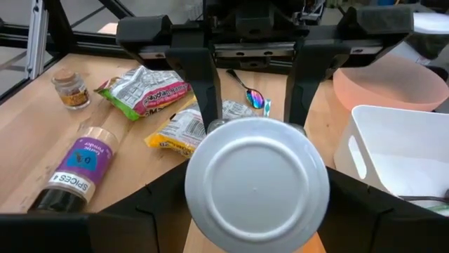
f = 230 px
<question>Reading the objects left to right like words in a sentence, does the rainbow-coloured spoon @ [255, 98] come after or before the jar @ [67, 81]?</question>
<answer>after</answer>
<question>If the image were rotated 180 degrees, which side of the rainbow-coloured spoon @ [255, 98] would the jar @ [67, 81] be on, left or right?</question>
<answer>right</answer>
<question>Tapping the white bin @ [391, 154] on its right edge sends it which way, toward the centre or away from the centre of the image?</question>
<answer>toward the centre</answer>
